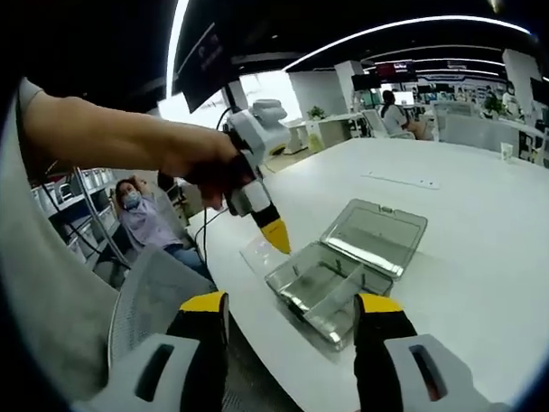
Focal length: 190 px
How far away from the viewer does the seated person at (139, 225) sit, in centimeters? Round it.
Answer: 105 cm
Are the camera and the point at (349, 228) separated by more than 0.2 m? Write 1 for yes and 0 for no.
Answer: 1
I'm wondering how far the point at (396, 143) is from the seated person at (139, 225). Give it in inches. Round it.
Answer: 67 in
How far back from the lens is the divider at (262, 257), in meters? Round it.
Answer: 0.42 m
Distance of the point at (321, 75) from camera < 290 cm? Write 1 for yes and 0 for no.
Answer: 0
